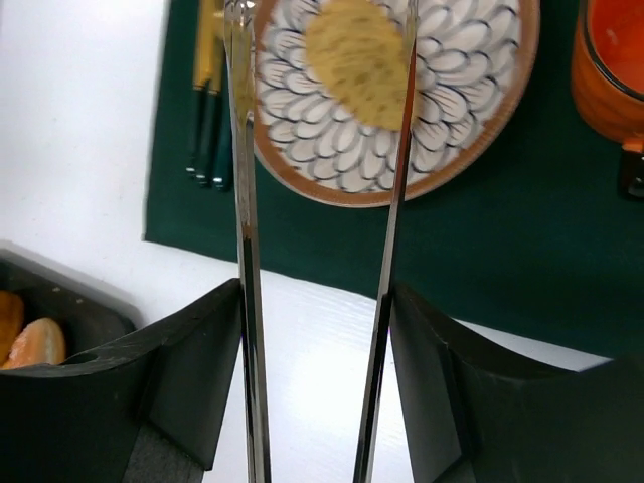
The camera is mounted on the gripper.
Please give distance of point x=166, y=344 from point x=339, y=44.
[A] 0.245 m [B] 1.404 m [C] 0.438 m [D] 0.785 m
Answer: [A]
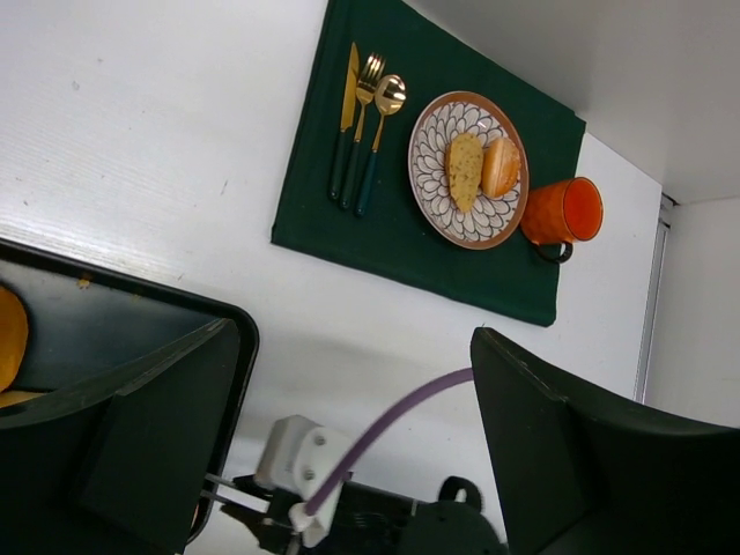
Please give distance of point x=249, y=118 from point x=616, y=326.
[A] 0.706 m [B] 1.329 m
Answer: [A]
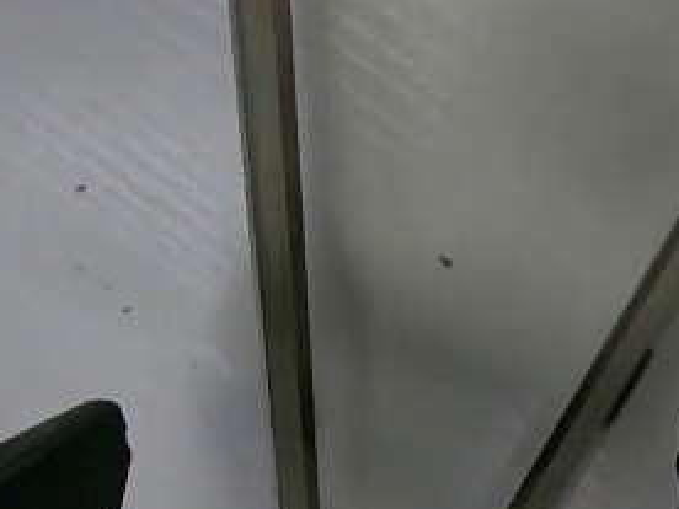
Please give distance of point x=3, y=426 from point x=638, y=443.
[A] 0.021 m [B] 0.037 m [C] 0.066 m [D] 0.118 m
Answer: [D]
